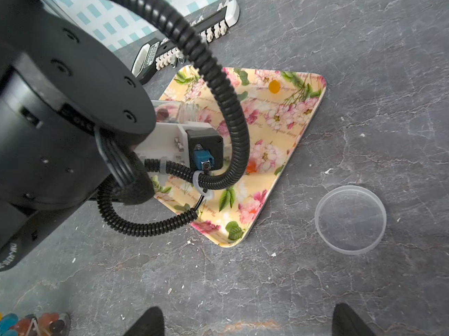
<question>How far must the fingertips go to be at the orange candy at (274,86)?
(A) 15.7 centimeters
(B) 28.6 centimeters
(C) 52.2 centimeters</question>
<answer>(B)</answer>
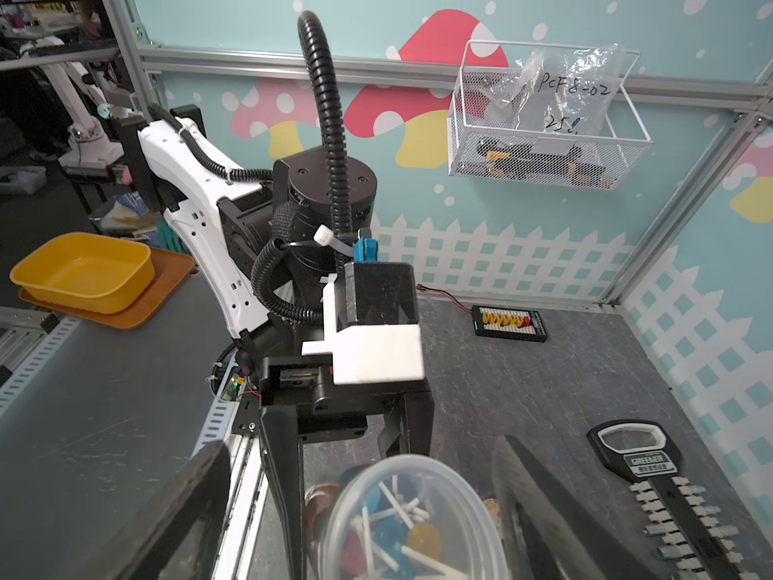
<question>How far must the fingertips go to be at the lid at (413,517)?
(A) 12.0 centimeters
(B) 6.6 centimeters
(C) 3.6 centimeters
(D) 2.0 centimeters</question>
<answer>(C)</answer>
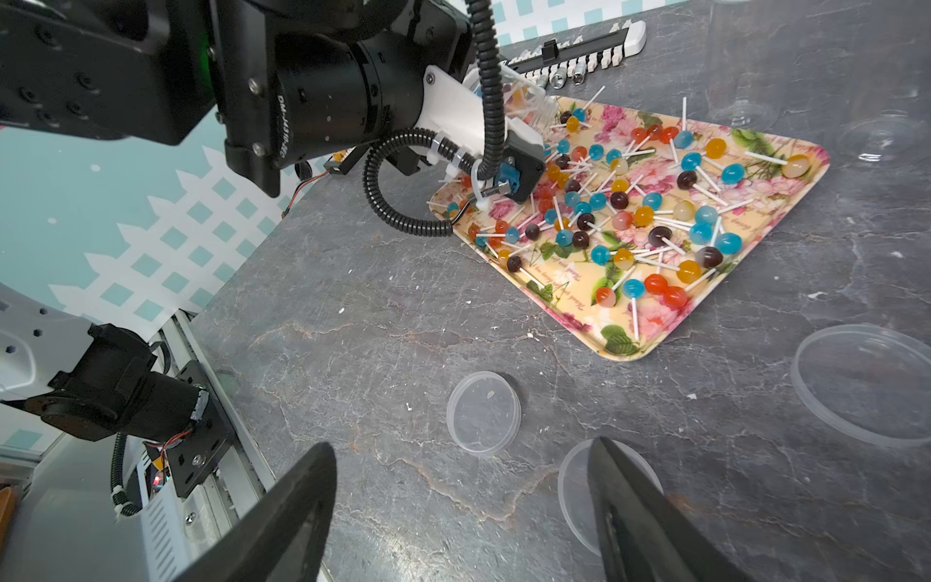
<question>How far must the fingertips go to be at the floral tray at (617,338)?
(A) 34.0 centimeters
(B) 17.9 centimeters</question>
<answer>(B)</answer>
